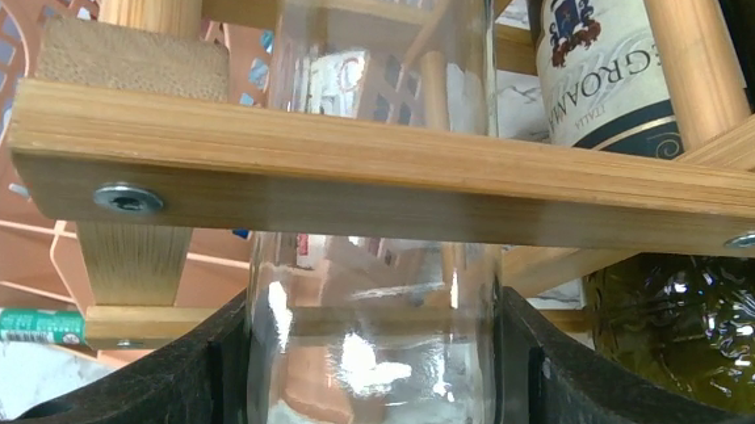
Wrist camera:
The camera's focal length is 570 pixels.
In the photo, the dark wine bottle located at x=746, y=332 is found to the right of the gripper.
